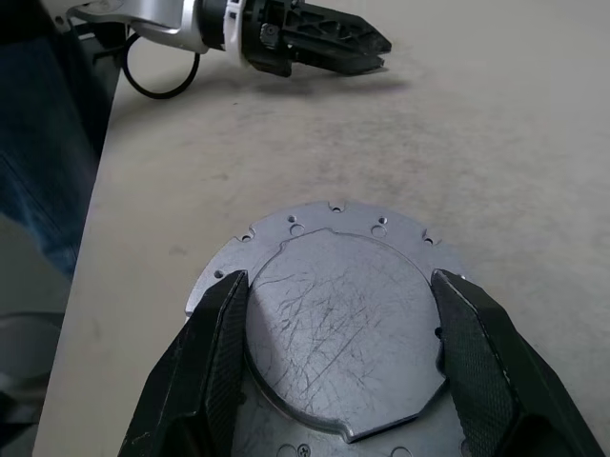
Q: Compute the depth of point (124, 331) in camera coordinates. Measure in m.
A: 0.134 meters
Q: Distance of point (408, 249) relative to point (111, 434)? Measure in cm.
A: 10.4 centimeters
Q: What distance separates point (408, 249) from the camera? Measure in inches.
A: 4.5 inches
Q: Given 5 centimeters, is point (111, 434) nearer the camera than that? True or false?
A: false
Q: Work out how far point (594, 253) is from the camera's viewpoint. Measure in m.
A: 0.131 meters
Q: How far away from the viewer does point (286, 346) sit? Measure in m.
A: 0.094 meters
